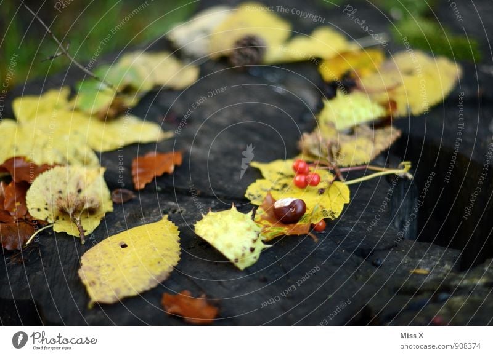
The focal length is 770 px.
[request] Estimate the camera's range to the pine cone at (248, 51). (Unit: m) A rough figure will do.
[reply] 0.87 m.
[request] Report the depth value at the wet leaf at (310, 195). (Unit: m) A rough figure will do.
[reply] 0.68 m.
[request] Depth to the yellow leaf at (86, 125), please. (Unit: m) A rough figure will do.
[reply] 0.77 m.
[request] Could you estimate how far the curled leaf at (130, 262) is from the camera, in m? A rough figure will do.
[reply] 0.62 m.
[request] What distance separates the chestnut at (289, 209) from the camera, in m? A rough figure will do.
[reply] 0.64 m.
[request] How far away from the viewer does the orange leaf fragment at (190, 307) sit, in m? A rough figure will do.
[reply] 0.60 m.
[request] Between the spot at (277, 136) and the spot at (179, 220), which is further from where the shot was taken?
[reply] The spot at (277, 136).
